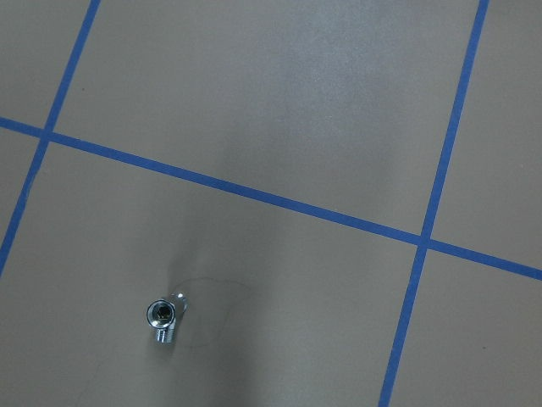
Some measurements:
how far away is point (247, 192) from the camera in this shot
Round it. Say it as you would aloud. forty centimetres
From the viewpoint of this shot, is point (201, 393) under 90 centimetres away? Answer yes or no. yes
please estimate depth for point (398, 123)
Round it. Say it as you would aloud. forty-one centimetres
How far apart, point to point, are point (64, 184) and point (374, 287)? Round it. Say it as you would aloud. thirty-three centimetres
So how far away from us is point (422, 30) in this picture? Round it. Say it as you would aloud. forty-two centimetres
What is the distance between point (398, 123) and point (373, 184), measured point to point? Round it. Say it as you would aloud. seven centimetres
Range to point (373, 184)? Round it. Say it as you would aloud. forty centimetres
